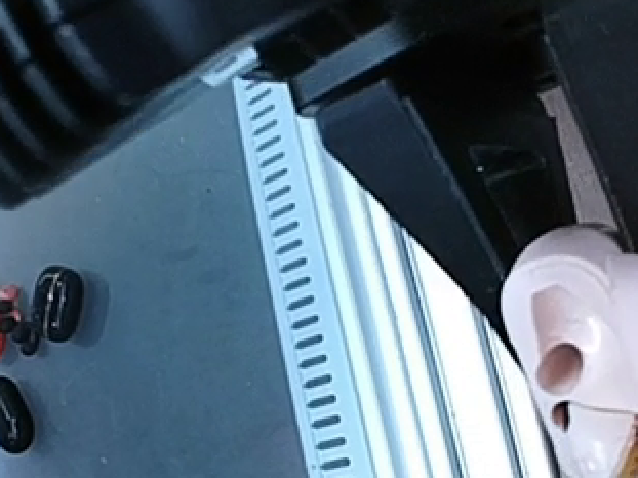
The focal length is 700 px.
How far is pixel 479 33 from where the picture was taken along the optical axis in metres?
0.11

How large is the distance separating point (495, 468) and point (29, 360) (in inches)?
14.53

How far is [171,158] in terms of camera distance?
454mm

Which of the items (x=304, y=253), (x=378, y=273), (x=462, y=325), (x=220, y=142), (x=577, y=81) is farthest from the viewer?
(x=220, y=142)

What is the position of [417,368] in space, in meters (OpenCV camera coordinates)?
(0.048, 0.063, 0.333)

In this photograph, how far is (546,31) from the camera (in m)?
0.09

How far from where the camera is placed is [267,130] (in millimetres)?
412

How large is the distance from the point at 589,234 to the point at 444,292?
0.23 meters

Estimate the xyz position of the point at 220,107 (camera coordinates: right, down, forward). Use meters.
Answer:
(-0.063, -0.084, 0.438)

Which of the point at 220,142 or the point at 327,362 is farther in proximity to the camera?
the point at 220,142

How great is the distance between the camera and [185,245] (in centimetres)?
43.3

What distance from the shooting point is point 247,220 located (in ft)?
1.34

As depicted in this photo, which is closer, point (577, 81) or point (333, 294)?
point (577, 81)

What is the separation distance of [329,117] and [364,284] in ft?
0.79

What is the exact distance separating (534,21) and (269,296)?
11.83 inches

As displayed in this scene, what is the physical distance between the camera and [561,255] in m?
0.10

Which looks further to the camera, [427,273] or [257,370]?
[257,370]

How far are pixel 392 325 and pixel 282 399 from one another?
0.08 m

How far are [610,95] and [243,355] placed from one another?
325 millimetres

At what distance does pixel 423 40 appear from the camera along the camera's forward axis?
107 mm

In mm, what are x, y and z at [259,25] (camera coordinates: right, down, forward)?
(-4, -14, 45)

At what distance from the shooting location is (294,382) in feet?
1.21

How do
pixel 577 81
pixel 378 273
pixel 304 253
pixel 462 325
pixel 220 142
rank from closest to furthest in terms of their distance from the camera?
1. pixel 577 81
2. pixel 462 325
3. pixel 378 273
4. pixel 304 253
5. pixel 220 142
